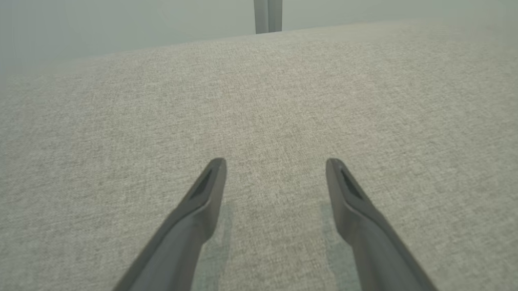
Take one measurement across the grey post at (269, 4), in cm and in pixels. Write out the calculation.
Real size ≈ 7.0 cm
Opposite edges: (253, 4), (282, 4)
Size in pixels = 282 - 253 = 29 px
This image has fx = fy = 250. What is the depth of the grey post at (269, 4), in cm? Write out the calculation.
Depth = focal length · real size / size in pixels = 250 · 7.0 / 29 = 60.3 cm
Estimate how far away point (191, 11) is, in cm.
52.9
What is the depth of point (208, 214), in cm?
8.1
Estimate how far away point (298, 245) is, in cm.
10.6
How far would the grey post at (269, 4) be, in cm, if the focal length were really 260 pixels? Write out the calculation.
Depth = focal length · real size / size in pixels = 260 · 7.0 / 29 = 62.8 cm
